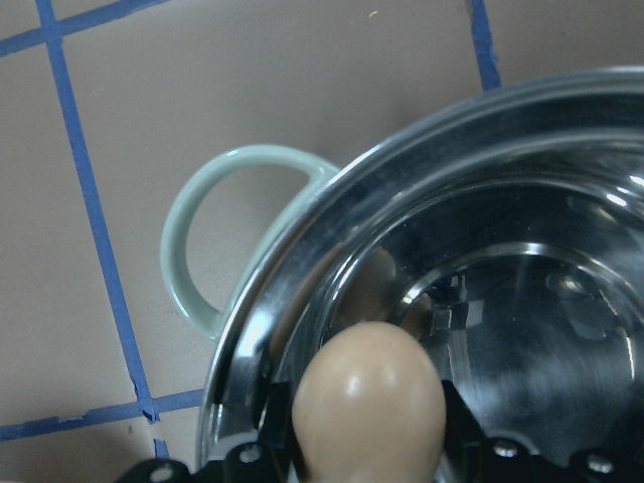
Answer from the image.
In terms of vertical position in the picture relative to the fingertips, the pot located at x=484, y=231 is further up.
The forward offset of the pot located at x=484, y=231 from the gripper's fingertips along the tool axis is 4.6 cm.
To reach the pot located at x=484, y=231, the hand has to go right.
